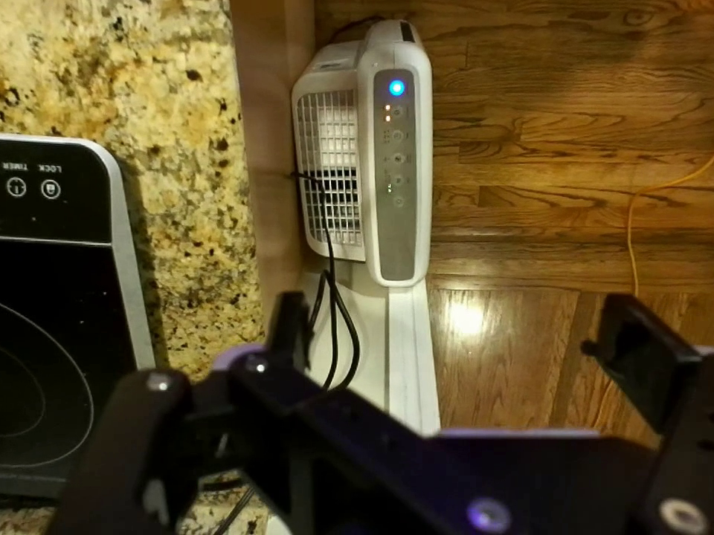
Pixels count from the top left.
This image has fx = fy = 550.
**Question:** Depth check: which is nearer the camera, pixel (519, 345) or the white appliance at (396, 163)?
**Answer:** The white appliance at (396, 163).

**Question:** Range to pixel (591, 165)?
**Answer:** 1.40 m.

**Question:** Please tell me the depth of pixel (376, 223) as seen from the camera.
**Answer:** 0.97 m.

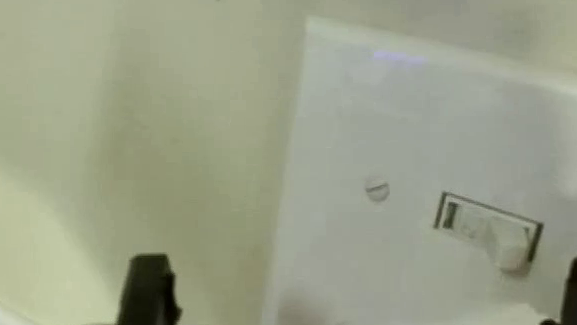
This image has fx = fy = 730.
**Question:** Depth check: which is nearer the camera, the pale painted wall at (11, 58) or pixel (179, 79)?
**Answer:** Pixel (179, 79).

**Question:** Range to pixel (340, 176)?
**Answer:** 0.21 m.

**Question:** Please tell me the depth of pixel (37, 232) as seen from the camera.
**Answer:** 0.30 m.

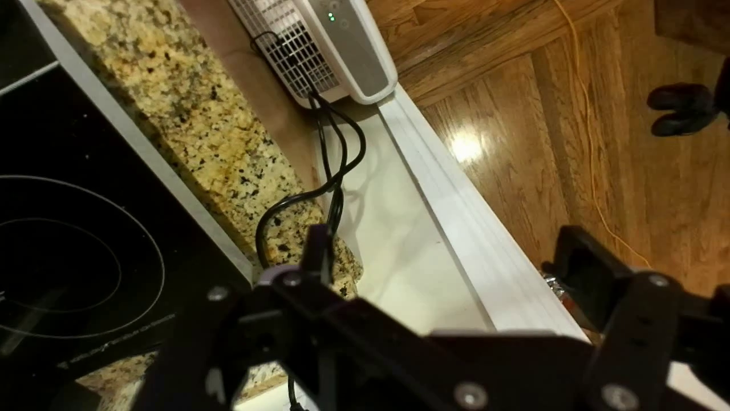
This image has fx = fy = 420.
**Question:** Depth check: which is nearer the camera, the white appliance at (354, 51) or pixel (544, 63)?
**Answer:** The white appliance at (354, 51).

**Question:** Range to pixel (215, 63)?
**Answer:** 0.40 m.

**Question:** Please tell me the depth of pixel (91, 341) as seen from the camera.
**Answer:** 0.47 m.

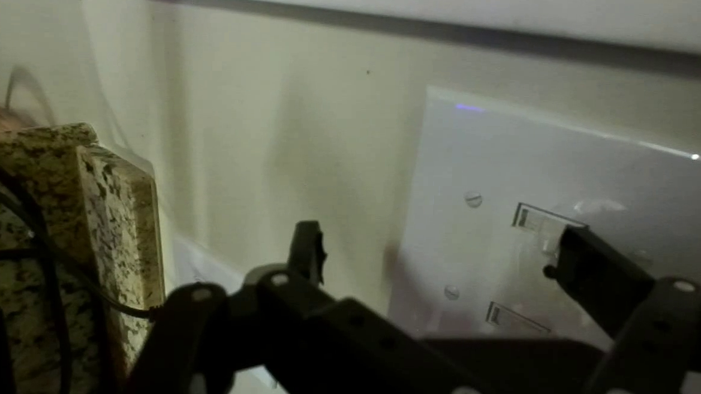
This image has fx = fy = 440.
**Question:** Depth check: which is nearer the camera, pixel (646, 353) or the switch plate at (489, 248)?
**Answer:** Pixel (646, 353).

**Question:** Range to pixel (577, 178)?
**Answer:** 0.15 m.

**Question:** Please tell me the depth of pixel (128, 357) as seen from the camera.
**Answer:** 0.46 m.

